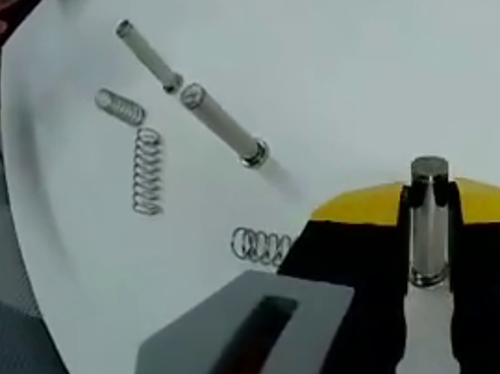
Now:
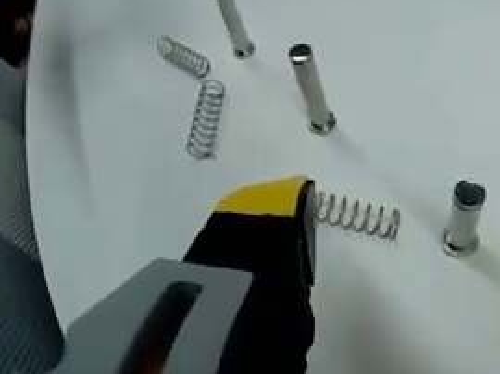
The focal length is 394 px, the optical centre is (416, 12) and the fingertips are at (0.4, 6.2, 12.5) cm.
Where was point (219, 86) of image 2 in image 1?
[152, 133]
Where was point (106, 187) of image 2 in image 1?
[83, 259]
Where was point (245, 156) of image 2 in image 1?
[188, 205]
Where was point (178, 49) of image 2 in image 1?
[115, 99]
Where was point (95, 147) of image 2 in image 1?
[64, 216]
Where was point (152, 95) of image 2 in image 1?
[100, 153]
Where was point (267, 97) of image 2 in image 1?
[201, 133]
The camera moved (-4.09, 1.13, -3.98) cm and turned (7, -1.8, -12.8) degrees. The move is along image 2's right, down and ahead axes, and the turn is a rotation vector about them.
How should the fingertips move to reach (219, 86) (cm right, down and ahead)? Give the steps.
In image 1: (152, 133)
Lens distortion: too large to triangulate
Depth by eye ≈ 22.5 cm
Right of the camera ≈ -12.6 cm
Down from the camera ≈ 4.7 cm
Offset = (right, down, depth) − fingertips = (-12.6, 4.7, 22.5) − (0.4, 6.2, 12.5) = (-13.0, -1.5, 10.0) cm
Between the fingers? no
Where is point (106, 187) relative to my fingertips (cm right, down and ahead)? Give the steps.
In image 1: (83, 259)
Lens distortion: too large to triangulate
Depth by eye ≈ 16.4 cm
Right of the camera ≈ -18.8 cm
Down from the camera ≈ 10.7 cm
Offset = (right, down, depth) − fingertips = (-18.8, 10.7, 16.4) − (0.4, 6.2, 12.5) = (-19.2, 4.5, 3.9) cm
Between the fingers? no
